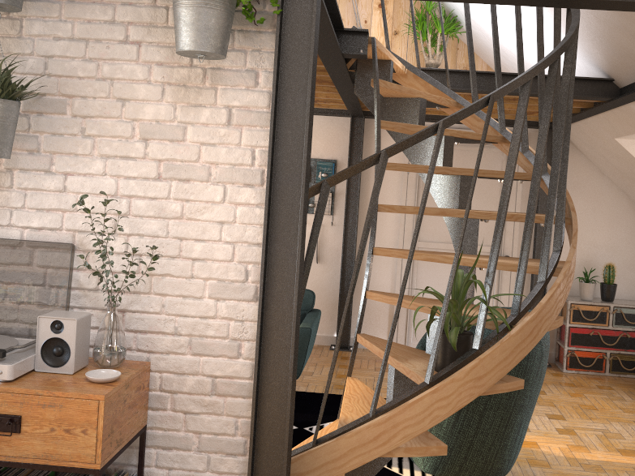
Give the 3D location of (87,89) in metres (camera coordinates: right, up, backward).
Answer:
(-0.85, 0.55, -2.68)

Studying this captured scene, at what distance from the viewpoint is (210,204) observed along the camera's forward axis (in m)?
2.67

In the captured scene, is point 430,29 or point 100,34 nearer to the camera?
point 100,34

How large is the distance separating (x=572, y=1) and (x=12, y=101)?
77.7 inches

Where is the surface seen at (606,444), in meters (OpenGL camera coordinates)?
(1.98, -1.42, -4.92)

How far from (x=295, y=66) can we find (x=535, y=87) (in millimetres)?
2809

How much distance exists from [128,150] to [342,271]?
15.7ft

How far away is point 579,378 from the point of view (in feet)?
22.0

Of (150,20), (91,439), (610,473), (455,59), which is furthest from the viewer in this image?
(455,59)

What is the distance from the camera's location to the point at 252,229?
8.72ft

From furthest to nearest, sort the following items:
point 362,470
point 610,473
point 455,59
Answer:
point 455,59, point 610,473, point 362,470

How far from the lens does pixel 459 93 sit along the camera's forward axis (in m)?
5.15

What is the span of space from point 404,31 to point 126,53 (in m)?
4.95

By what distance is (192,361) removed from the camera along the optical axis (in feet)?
8.91

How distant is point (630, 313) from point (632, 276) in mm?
509

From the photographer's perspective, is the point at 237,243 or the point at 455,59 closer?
the point at 237,243

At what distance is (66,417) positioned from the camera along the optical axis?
2291 mm

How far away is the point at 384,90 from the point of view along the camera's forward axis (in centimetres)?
403

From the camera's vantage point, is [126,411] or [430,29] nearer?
[126,411]

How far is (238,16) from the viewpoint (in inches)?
103

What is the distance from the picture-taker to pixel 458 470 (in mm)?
4119

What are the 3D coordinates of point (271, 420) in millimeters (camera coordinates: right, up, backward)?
(-166, -660, -2658)

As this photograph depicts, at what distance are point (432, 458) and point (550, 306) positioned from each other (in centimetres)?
145
